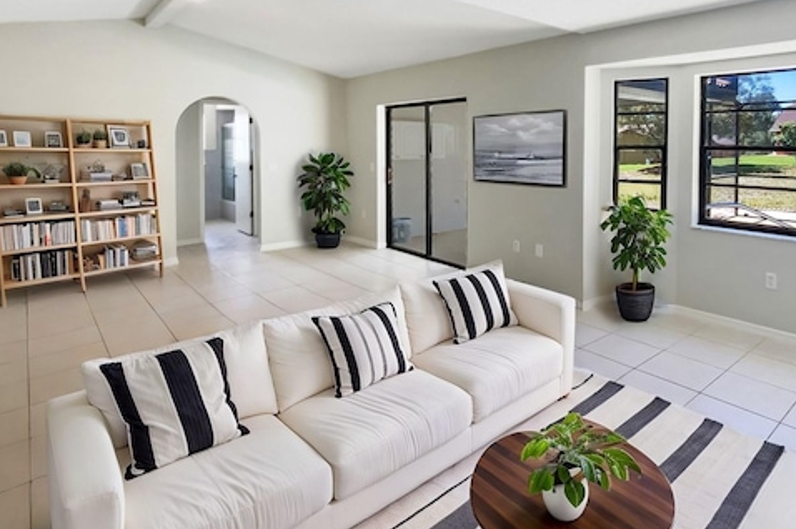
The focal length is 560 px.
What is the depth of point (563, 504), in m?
1.781
